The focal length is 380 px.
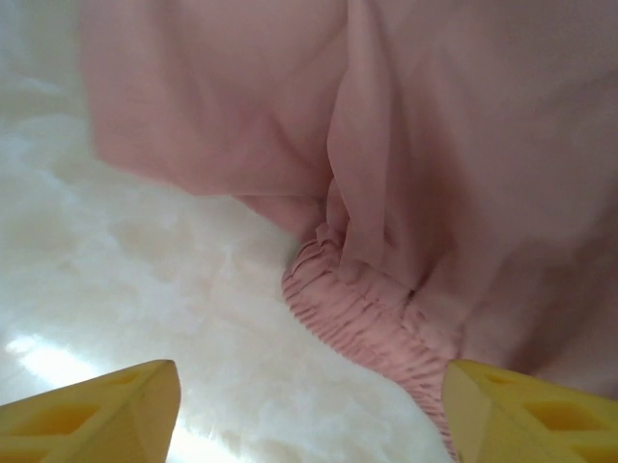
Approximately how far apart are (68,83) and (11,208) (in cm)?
5.8

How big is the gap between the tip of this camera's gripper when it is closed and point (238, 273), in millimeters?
84

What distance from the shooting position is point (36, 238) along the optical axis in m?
0.160

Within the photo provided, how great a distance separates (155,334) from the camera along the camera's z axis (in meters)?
0.166

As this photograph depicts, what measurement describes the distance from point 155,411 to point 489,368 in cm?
7.3

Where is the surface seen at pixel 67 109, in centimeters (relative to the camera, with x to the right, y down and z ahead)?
(-10.3, -5.3, 15.9)

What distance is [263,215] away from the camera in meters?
0.168

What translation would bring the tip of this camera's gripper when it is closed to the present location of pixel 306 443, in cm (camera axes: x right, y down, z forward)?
(-0.2, 6.1, 8.2)

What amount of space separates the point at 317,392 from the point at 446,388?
9.4 centimetres

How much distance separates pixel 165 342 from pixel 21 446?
11.2 centimetres

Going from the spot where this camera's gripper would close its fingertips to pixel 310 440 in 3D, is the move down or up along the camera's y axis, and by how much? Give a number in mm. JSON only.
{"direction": "down", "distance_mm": 60}

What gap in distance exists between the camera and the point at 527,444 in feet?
0.199

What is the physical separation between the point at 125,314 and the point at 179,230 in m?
0.044

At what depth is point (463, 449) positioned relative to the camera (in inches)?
3.29

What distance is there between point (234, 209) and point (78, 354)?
3.63 inches

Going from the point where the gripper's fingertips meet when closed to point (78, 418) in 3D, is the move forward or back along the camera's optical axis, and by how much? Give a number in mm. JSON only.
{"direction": "back", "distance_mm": 22}

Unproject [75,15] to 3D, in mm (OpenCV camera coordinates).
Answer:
(-98, -93, 158)

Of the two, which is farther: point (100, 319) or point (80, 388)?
point (100, 319)

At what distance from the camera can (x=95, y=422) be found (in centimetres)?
6.3

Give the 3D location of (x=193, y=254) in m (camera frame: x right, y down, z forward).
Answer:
(-0.051, 0.008, 0.167)

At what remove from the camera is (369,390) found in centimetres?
17.7

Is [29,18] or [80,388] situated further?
[29,18]

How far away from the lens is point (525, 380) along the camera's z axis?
7.7 cm

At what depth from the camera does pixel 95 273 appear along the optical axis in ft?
0.534
